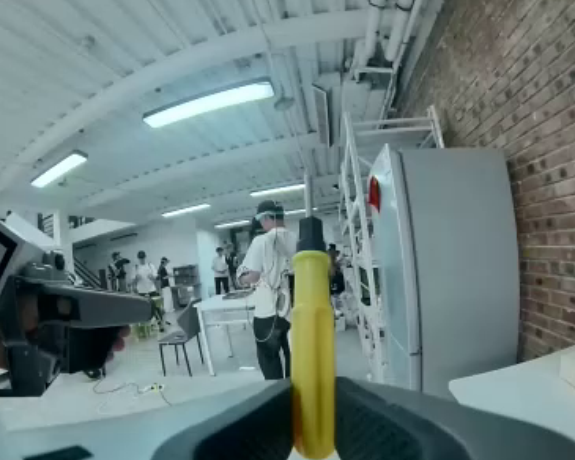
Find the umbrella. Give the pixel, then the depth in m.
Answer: This photo doesn't show any umbrella.
At which pixel can you see the yellow handle, and how far away, in m?
Answer: (315,355), 0.10 m
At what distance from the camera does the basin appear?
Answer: I don't see the basin anywhere in the frame.
I need to know if the spot at (386,317) is closer than 0.83 m to the camera.
Answer: no
